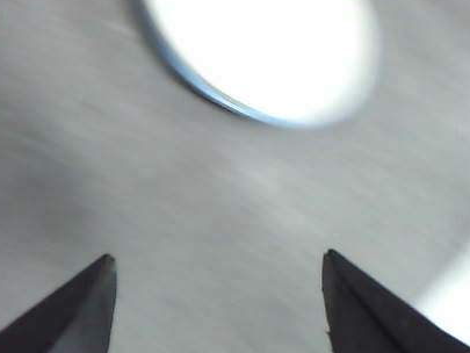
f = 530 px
What is the two-direction offset between the gripper axis and the white plate near 252,0? [inches] Number only. Use signs: + is right and down. Answer: [1.0, -1.0]
11 inches forward along the gripper axis — would that still leave it short of the white plate near 252,0? Answer: yes
